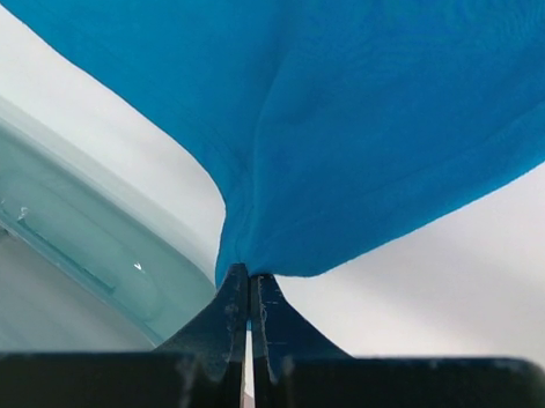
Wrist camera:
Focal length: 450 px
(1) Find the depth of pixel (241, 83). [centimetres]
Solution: About 20.9 centimetres.
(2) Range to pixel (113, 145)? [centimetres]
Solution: About 27.9 centimetres.
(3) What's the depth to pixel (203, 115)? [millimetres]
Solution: About 228 millimetres.
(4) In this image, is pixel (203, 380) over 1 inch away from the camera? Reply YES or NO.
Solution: YES.
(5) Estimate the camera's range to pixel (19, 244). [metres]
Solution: About 0.440 metres.
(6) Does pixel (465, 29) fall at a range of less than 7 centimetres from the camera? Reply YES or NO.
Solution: NO.
